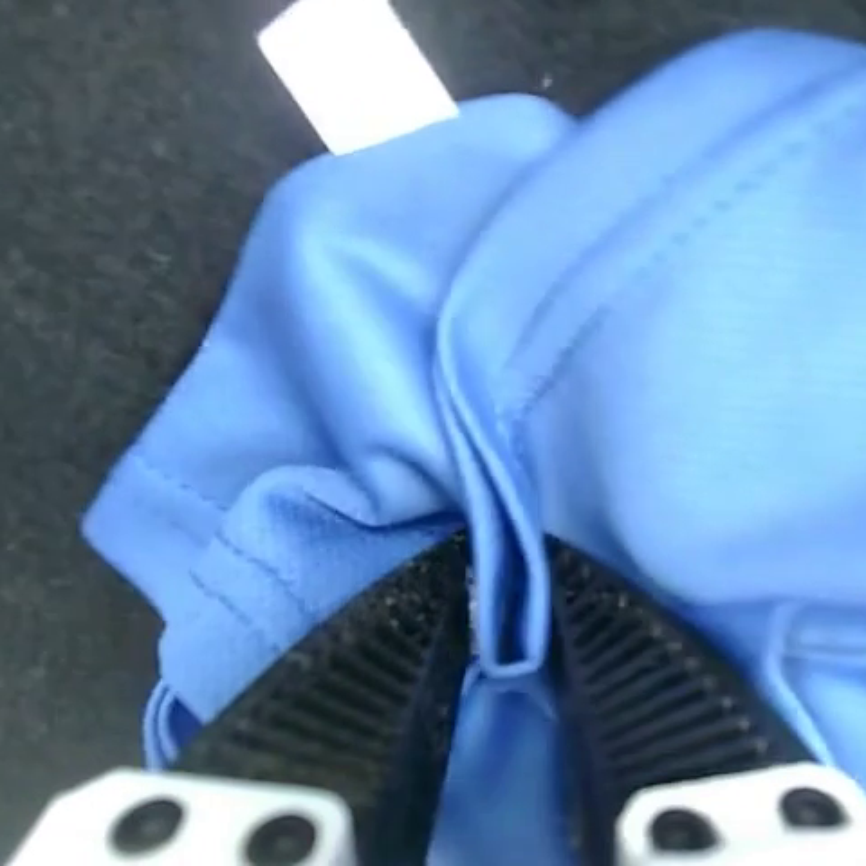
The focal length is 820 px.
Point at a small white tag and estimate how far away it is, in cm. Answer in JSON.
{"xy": [350, 64], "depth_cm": 11.6}
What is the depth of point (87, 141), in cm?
12.2
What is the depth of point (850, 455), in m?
0.12
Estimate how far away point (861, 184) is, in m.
0.12
